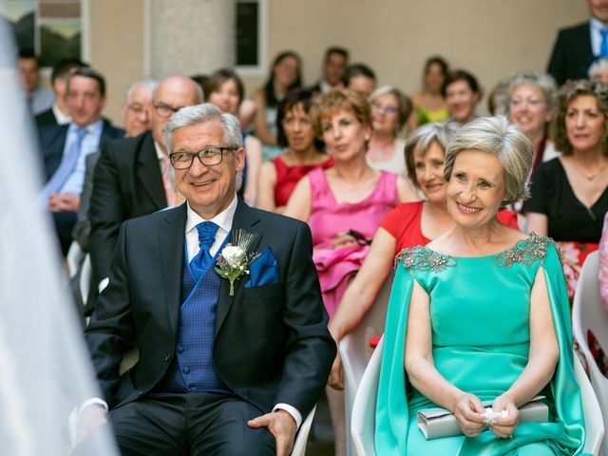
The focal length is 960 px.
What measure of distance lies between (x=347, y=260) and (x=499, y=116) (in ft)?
4.91

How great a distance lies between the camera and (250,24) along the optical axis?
1077cm

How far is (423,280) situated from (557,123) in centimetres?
218

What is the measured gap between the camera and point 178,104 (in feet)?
17.5

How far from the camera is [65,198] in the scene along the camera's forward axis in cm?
646

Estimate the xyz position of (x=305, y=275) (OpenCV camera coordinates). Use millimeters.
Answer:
(5, 178, 3543)

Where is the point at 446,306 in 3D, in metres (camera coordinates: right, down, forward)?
(0.50, 0.28, 3.38)

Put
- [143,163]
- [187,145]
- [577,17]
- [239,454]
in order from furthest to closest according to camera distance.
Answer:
1. [577,17]
2. [143,163]
3. [187,145]
4. [239,454]

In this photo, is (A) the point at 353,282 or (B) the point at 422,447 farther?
(A) the point at 353,282

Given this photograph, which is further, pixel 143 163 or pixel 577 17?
pixel 577 17

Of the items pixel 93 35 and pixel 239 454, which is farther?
pixel 93 35

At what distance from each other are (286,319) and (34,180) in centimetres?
247

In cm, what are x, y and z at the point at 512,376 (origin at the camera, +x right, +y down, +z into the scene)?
(72, 52, 331)

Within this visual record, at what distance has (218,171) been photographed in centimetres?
365

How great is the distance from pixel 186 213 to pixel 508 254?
123 centimetres

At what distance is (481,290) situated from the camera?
3.38m

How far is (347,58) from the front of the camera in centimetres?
1046

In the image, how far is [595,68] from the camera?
21.0 ft

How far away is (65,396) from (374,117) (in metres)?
6.17

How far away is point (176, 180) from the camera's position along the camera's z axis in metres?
3.72

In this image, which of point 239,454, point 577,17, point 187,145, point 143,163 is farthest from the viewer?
point 577,17

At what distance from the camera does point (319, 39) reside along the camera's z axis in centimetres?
1070

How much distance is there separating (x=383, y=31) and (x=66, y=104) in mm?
4293
